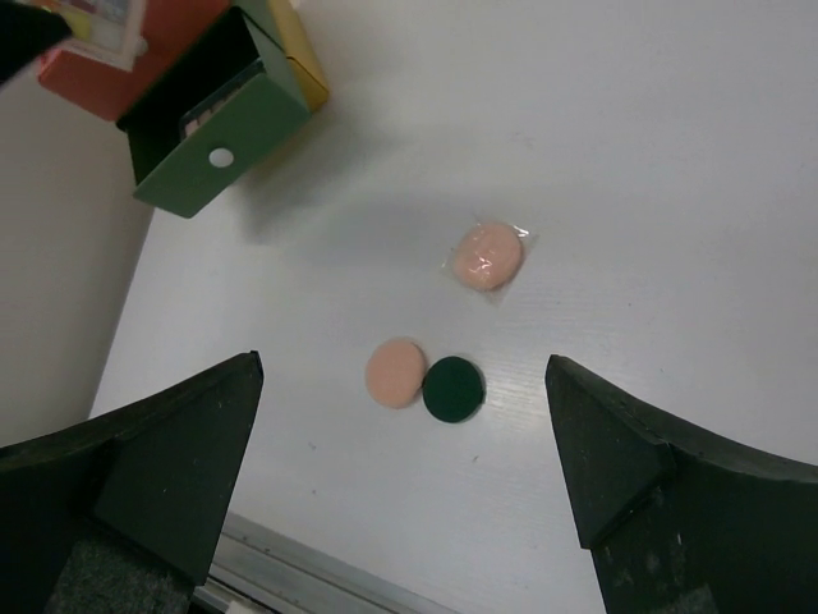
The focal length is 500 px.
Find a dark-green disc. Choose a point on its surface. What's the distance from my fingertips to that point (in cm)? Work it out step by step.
Where the fingertips would meet: pixel (400, 368), depth: about 14.9 cm
Dark-green disc: pixel (453, 384), depth: about 40.1 cm
Forward = object depth - fingertip depth = 40.1 - 14.9 = 25.2 cm
Right of the fingertips: about 3.2 cm
Down from the fingertips: about 4.5 cm
Distance = sqrt(forward^2 + right^2 + down^2) = sqrt(25.2^2 + 3.2^2 + 4.5^2) = 25.8 cm
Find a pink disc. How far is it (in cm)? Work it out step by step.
Location: (490, 252)
Edges: (463, 283), (515, 230)
Size in pixels = sqrt((515 - 463)^2 + (283 - 230)^2) = 74 px
Physical size: about 6.1 cm
Distance = focal length * physical size / size in pixels = 500 * 6.1 / 74 = 41.2 cm
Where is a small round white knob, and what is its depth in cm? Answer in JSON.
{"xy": [220, 156], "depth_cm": 47.6}
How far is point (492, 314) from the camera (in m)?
0.408
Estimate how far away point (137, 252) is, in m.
0.752
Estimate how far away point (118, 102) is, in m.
0.501
